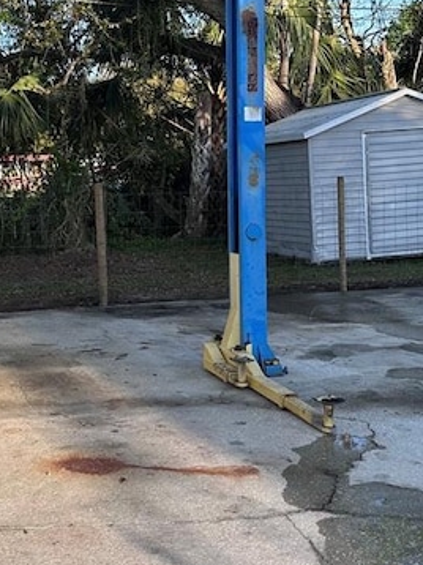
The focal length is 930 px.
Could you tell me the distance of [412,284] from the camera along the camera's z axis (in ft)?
38.8

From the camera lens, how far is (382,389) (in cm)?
638

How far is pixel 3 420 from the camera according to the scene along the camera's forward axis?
5.54m

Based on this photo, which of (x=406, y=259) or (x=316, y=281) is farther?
(x=406, y=259)

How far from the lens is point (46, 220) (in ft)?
41.3

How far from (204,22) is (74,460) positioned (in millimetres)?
12589

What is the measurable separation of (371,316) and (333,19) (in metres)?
9.75

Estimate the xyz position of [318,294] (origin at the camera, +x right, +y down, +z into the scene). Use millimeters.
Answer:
(1269, 140, 11211)

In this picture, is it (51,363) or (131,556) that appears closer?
(131,556)

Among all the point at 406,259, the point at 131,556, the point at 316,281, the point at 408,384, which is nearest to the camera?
the point at 131,556

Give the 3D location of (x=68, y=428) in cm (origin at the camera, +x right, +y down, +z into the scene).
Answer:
(-83, 85, 537)

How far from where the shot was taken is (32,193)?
12984mm

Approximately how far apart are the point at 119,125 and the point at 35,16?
2.16 metres

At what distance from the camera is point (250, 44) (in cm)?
627

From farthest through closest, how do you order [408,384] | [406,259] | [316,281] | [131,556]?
[406,259] → [316,281] → [408,384] → [131,556]

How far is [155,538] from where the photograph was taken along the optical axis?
12.3ft

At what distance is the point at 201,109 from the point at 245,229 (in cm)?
1037

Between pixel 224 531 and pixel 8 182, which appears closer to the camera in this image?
pixel 224 531

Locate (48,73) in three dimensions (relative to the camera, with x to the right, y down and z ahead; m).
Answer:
(-2.55, -3.26, 14.32)

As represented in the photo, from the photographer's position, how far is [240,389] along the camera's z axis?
6.36m

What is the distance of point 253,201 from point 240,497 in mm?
2622

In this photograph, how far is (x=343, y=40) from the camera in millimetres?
18104

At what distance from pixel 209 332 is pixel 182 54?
8167 mm
